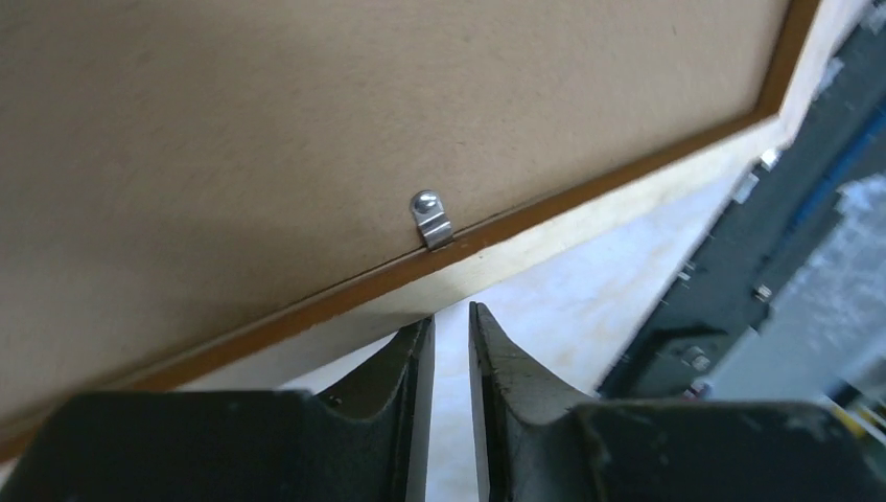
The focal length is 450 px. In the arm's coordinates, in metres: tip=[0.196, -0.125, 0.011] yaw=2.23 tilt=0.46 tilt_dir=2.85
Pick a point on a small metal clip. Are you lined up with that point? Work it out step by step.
Small metal clip: at (435, 227)
Spot straight below the gripper: (448, 306)
Error right in the image ≈ -0.006 m
Error up in the image ≈ 0.033 m
Image right, in the arm's axes = (cos(yaw), sin(yaw)) = (cos(2.23), sin(2.23)) = (-0.612, 0.790)
Image up, in the arm's axes = (-sin(yaw), cos(yaw)) = (-0.790, -0.612)
Move = error right × image right + error up × image up = -0.006 × (-0.612, 0.790) + 0.033 × (-0.790, -0.612) = (-0.022, -0.025) m
New position = tip + move = (0.196, -0.125) + (-0.022, -0.025) = (0.174, -0.150) m
Length of the move = √((-0.022)² + (-0.025)²) = 0.033 m
Lined up (within 0.02 m)? 0.033 ≥ 0.02, so no
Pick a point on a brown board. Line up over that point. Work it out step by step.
Brown board: at (229, 131)
Spot straight below the gripper: (448, 306)
Error right in the image ≈ -0.051 m
Error up in the image ≈ 0.068 m
Image right, in the arm's axes = (cos(yaw), sin(yaw)) = (cos(2.23), sin(2.23)) = (-0.612, 0.790)
Image up, in the arm's axes = (-sin(yaw), cos(yaw)) = (-0.790, -0.612)
Move = error right × image right + error up × image up = -0.051 × (-0.612, 0.790) + 0.068 × (-0.790, -0.612) = (-0.023, -0.082) m
New position = tip + move = (0.196, -0.125) + (-0.023, -0.082) = (0.173, -0.207) m
Length of the move = √((-0.023)² + (-0.082)²) = 0.085 m
Lined up before moving (within 0.02 m)? 0.085 ≥ 0.02, so no
